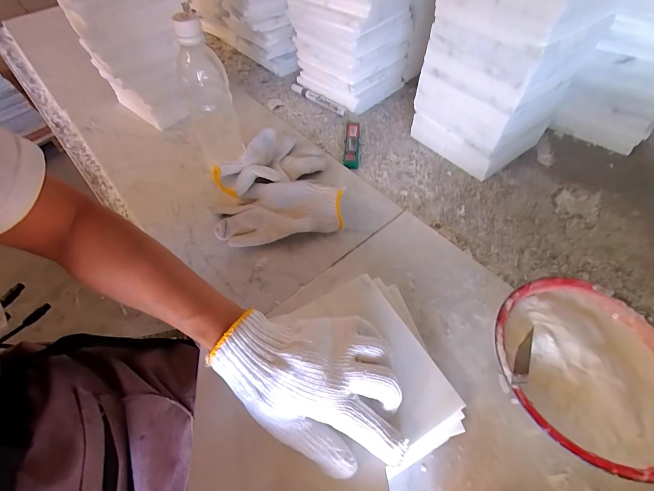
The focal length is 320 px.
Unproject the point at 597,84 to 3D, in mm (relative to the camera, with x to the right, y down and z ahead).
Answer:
(417, -249, 506)

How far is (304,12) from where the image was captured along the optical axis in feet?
1.794

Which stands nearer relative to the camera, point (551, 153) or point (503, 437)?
point (503, 437)

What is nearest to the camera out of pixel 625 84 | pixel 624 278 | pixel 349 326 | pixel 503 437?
pixel 349 326

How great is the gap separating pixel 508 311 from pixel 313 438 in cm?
22.2

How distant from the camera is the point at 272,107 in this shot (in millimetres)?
638

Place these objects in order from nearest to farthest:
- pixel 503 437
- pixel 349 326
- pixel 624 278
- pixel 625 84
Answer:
pixel 349 326 < pixel 503 437 < pixel 624 278 < pixel 625 84

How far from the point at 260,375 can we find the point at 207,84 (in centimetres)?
39.2

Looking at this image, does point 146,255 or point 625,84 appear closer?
point 146,255

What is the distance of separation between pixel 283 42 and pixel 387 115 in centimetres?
27.5

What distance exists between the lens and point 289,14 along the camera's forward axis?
1.879 ft

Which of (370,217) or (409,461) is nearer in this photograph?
(409,461)

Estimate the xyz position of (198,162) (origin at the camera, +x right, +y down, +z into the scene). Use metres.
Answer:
(-0.219, -0.140, 0.528)

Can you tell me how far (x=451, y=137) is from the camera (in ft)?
1.677

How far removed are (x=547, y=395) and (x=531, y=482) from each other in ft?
0.243

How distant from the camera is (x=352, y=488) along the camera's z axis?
0.779ft

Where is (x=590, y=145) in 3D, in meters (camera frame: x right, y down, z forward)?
(0.448, -0.170, 0.555)

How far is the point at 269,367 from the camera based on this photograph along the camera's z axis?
238mm

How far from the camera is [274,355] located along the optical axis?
245 millimetres

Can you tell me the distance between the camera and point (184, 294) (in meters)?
0.269

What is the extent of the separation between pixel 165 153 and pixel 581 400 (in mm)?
641

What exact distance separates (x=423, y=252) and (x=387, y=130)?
284 mm

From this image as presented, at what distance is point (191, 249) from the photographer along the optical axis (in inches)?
16.45
